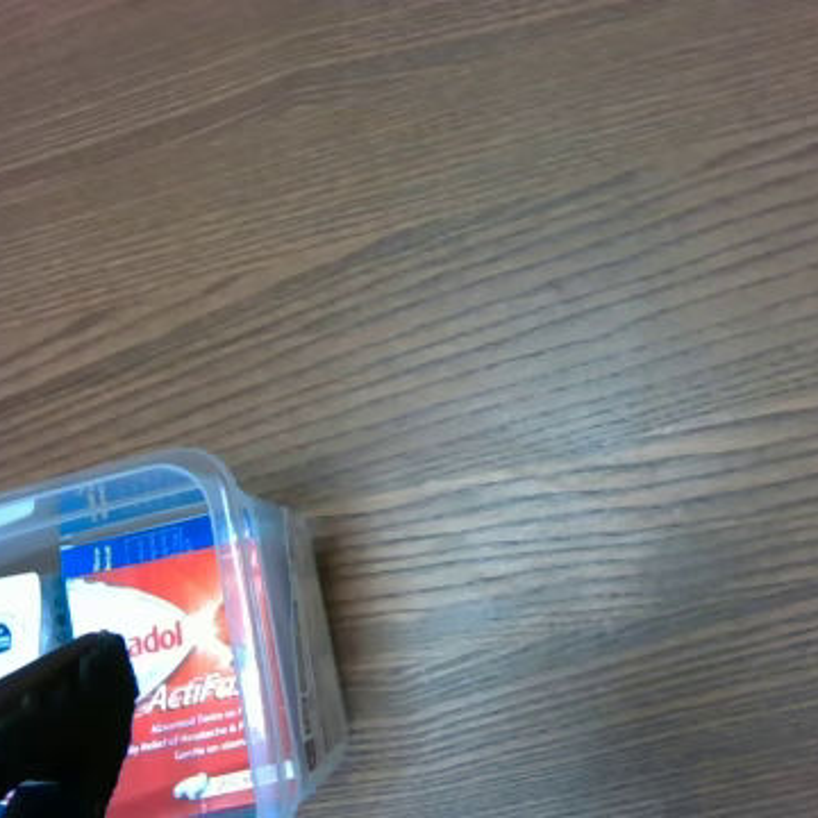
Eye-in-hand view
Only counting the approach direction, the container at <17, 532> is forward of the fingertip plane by 0.157 m.
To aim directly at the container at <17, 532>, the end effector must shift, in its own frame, down.
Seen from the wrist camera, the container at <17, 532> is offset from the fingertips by 0.172 m left.
